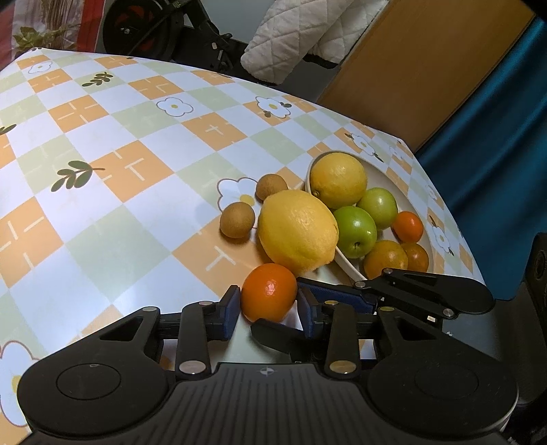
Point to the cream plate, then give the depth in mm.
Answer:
(381, 177), 325 mm

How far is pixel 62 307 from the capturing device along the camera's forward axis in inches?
4.50

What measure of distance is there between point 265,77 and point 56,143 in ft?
2.261

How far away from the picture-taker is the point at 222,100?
30.5 cm

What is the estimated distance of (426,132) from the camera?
58.0 centimetres

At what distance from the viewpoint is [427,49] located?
0.411 metres

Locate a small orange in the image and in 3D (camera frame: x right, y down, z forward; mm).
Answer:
[269,297], at (2, 38, 144)

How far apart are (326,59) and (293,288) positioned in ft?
2.583

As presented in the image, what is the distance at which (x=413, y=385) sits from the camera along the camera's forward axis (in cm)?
4.7

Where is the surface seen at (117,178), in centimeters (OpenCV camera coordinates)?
(-12.0, -4.3, 17.8)

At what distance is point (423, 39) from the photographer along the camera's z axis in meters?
0.397

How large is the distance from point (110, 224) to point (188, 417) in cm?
15.5

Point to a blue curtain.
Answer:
(496,137)

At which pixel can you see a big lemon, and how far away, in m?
(297, 233), 0.166 m

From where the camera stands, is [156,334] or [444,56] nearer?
[156,334]

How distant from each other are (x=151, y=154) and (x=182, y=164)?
3.0cm

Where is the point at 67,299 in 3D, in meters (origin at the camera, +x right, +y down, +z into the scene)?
(-0.123, 0.042, 0.118)

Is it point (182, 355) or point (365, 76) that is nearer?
point (182, 355)

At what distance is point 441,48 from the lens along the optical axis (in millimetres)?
391

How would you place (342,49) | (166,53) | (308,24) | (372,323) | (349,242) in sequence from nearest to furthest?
(372,323), (349,242), (308,24), (342,49), (166,53)

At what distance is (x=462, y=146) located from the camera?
520mm
